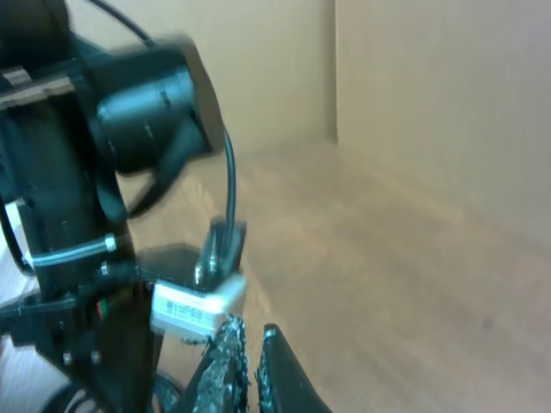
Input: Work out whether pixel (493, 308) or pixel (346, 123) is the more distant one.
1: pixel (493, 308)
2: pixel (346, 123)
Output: 2
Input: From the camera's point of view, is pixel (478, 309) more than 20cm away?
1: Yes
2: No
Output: 1
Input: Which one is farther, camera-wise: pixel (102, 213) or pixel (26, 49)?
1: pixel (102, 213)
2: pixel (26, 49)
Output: 1
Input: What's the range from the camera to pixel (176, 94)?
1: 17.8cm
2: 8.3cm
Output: 1
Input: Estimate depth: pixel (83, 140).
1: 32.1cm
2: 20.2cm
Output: 2
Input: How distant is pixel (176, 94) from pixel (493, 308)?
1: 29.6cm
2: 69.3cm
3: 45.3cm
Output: 3
